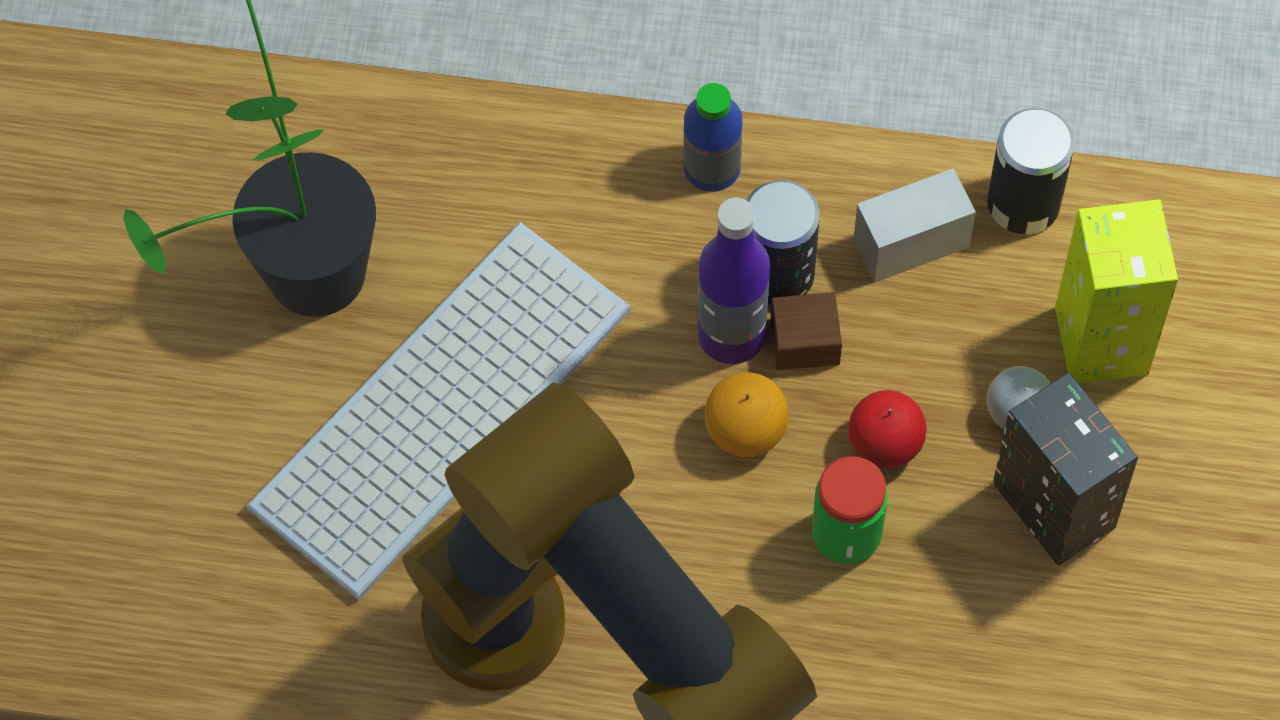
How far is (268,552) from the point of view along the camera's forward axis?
2866 mm

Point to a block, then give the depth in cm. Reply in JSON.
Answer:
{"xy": [914, 225], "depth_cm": 291.4}

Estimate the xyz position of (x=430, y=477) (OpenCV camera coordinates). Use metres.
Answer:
(-0.181, 0.101, 2.875)

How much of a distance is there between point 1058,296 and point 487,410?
0.51 m

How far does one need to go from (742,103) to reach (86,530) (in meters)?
1.20

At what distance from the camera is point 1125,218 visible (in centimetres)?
277.8

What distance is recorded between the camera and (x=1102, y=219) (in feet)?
9.12

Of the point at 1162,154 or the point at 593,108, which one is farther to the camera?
the point at 1162,154

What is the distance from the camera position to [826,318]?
2905 mm

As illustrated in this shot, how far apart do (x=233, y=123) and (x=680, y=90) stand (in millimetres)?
892

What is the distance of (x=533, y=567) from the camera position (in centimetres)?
259.1

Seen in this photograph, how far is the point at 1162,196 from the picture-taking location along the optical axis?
3.00 metres

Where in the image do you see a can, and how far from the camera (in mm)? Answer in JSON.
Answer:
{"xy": [787, 235], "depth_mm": 2852}

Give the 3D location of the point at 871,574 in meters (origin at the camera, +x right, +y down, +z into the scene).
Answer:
(0.198, 0.183, 2.852)

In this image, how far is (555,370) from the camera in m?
2.92

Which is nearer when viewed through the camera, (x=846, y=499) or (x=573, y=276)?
(x=846, y=499)

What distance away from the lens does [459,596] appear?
104.17 inches

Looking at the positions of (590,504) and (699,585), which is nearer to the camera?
(590,504)

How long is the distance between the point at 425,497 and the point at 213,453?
0.635ft
